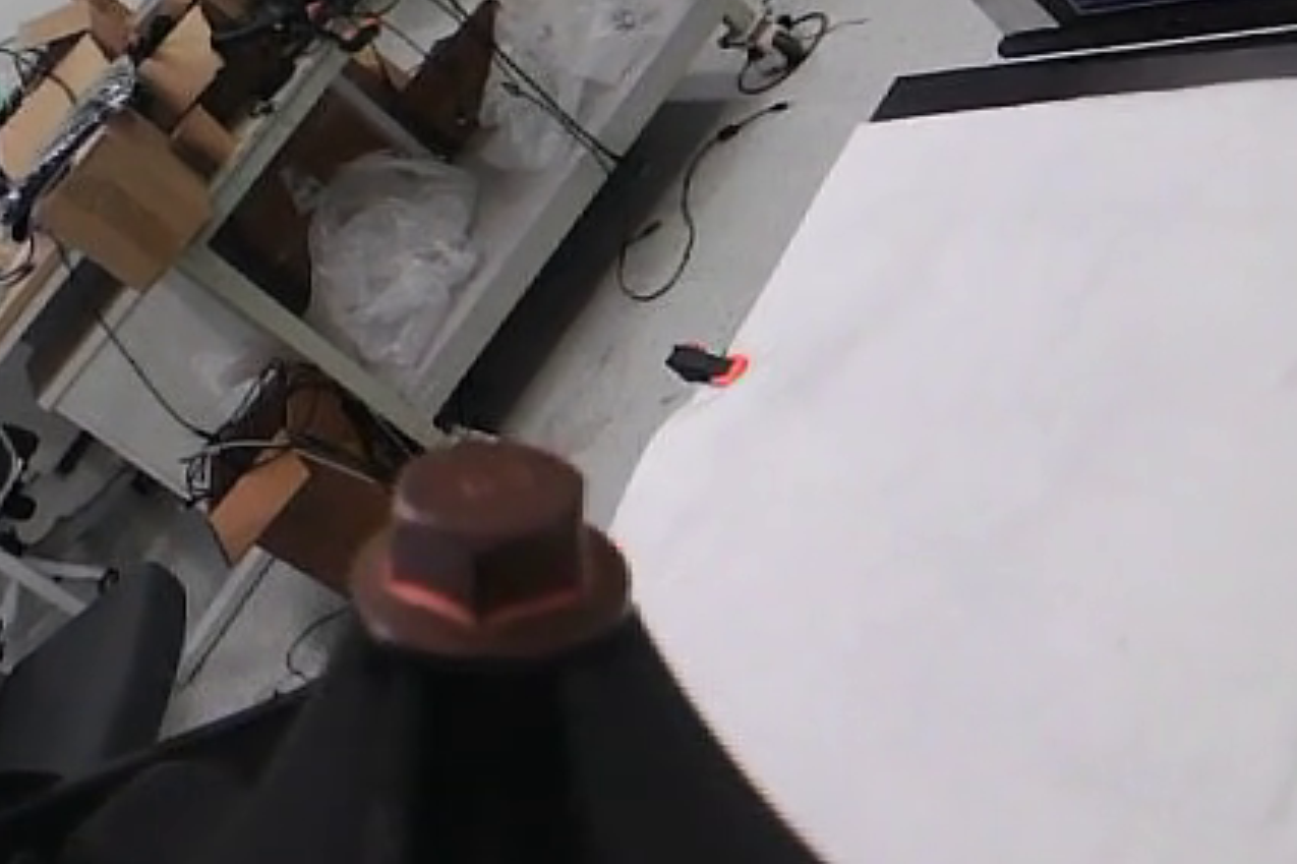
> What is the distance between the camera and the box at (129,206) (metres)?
2.151 metres
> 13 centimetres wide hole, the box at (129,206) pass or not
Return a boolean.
False
